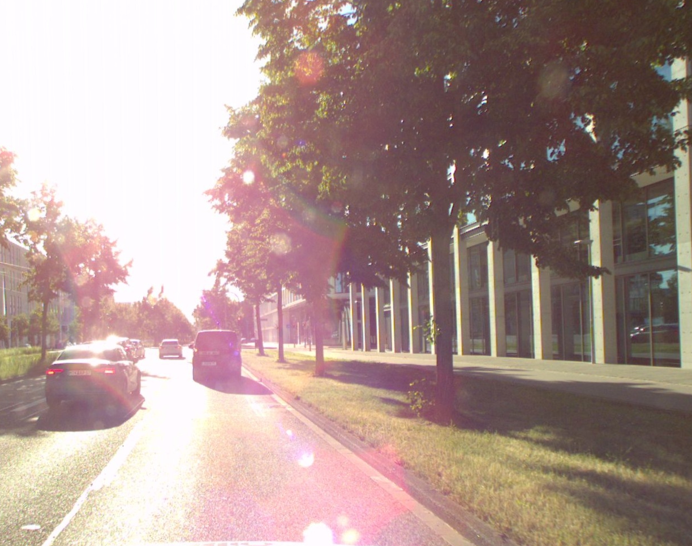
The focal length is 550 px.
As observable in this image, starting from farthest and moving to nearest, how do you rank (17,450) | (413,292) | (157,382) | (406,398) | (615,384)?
(413,292) → (157,382) → (615,384) → (406,398) → (17,450)

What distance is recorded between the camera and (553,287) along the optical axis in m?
26.6

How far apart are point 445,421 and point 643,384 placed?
785 centimetres

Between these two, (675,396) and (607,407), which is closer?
(607,407)

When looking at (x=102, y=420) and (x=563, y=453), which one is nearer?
(x=563, y=453)

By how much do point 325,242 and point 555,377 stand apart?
795 centimetres

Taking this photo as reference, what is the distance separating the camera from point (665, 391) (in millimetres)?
13621

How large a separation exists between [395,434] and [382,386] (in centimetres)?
694

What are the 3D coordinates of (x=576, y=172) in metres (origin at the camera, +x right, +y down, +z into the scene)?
(3.05, -1.33, 8.85)

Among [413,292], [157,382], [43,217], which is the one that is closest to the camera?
[157,382]

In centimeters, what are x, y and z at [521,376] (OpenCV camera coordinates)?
(496, 312, 1768)

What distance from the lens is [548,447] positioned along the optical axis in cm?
695

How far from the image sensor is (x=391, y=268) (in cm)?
2119

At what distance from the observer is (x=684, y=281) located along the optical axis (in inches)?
773

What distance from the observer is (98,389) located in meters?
10.1

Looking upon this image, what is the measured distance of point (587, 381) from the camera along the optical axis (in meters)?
15.9

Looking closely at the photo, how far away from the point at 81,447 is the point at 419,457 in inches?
169

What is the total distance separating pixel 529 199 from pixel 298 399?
5823 millimetres

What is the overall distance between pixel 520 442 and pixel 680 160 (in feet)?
12.7

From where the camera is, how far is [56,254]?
25.2 meters

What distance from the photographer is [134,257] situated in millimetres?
36741

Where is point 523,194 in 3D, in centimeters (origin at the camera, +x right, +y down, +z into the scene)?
(293, -130, 1084)

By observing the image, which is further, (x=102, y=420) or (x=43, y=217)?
(x=43, y=217)
